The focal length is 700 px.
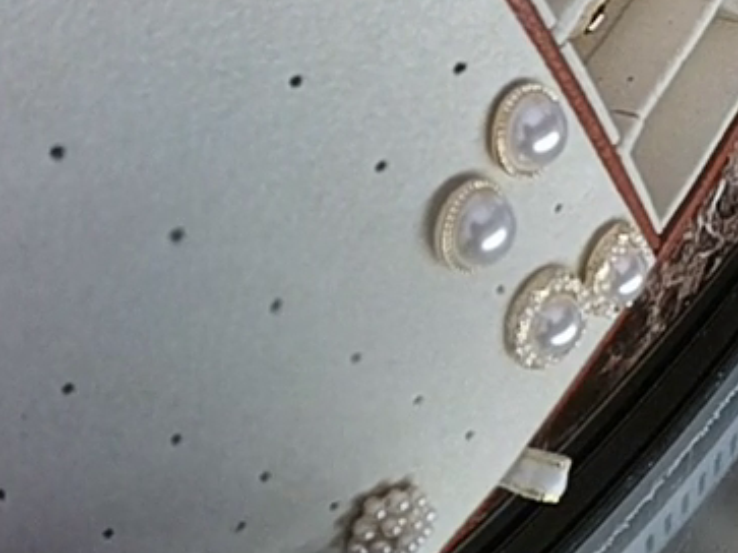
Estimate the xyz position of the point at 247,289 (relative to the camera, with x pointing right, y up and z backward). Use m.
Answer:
(-0.012, -0.001, -0.071)

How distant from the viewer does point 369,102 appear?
0.071m

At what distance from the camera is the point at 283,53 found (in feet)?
0.207

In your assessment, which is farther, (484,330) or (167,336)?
(484,330)

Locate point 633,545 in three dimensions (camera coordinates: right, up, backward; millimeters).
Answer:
(97, -97, -229)

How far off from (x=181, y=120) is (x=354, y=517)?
0.061 meters

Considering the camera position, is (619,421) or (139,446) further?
(619,421)

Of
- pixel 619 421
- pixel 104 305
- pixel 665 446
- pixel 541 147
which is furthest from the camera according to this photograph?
pixel 665 446

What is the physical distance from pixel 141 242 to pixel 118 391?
0.016 meters

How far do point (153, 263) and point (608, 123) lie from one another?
0.068 m

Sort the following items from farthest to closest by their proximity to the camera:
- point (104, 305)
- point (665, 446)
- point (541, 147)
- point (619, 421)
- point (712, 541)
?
point (712, 541)
point (665, 446)
point (619, 421)
point (541, 147)
point (104, 305)

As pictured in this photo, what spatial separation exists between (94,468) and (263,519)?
25 millimetres

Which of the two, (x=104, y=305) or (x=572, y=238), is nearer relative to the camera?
(x=104, y=305)

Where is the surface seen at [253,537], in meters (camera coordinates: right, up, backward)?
(-0.015, -0.034, -0.085)

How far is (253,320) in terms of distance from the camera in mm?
73

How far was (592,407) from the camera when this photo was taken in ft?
0.567

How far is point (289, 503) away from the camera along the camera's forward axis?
0.086 m

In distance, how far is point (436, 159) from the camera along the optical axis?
3.09 inches

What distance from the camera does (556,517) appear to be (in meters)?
0.186

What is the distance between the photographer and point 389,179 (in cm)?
7.6

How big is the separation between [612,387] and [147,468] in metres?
0.137

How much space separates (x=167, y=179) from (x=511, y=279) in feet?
0.167

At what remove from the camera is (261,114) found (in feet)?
0.211
